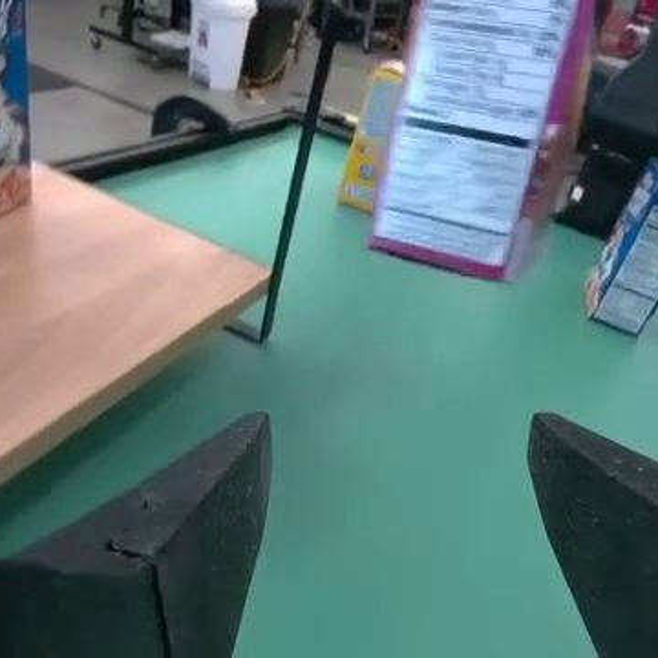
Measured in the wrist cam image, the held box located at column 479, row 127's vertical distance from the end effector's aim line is 5.4 cm up.
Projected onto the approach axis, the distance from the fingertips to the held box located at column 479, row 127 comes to 6.6 cm.
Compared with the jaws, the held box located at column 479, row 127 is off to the right.
